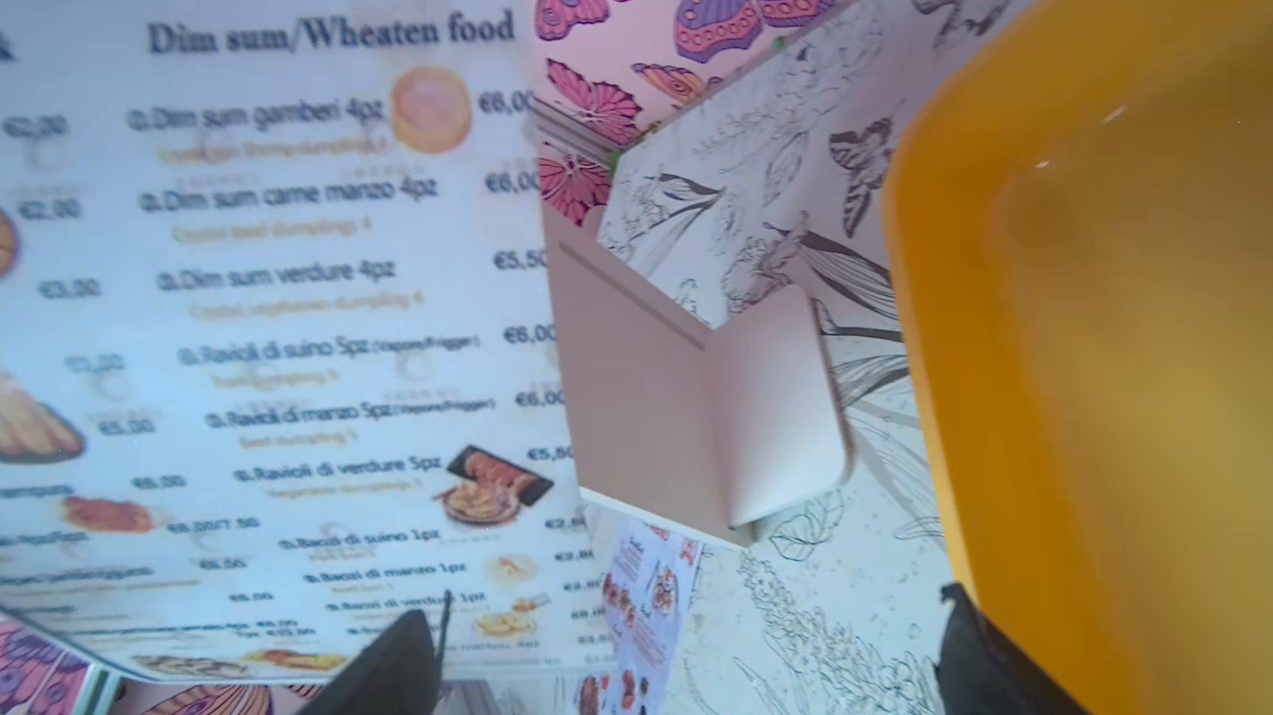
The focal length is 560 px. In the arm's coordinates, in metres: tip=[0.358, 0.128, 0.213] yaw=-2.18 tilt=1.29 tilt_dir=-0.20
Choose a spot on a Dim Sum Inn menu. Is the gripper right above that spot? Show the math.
Dim Sum Inn menu: pixel (236, 435)
Where the gripper would land: (1170, 702)
Offset right in the image ≈ -0.039 m
Offset up in the image ≈ 0.030 m
Image right, in the arm's axes = (cos(yaw), sin(yaw)) = (cos(-2.18), sin(-2.18)) = (-0.572, -0.820)
Image up, in the arm's axes = (-sin(yaw), cos(yaw)) = (0.820, -0.572)
Move = offset right × image right + offset up × image up = -0.039 × (-0.572, -0.820) + 0.030 × (0.820, -0.572) = (0.047, 0.015) m
Target = tip + move = (0.358, 0.128) + (0.047, 0.015) = (0.405, 0.143) m
Length of the move = √(0.047² + 0.015²) = 0.049 m
Lined up (within 0.02 m)? 0.049 ≥ 0.02, so no
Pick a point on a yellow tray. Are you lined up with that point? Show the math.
Yellow tray: pixel (1191, 187)
Where the gripper would land: (1170, 702)
Offset right in the image ≈ 0.079 m
Offset up in the image ≈ 0.163 m
Image right, in the arm's axes = (cos(yaw), sin(yaw)) = (cos(-2.18), sin(-2.18)) = (-0.572, -0.820)
Image up, in the arm's axes = (-sin(yaw), cos(yaw)) = (0.820, -0.572)
Move = offset right × image right + offset up × image up = 0.079 × (-0.572, -0.820) + 0.163 × (0.820, -0.572) = (0.088, -0.158) m
Target = tip + move = (0.358, 0.128) + (0.088, -0.158) = (0.446, -0.030) m
Length of the move = √(0.088² + (-0.158)²) = 0.181 m
Lined up (within 0.02 m)? 0.181 ≥ 0.02, so no
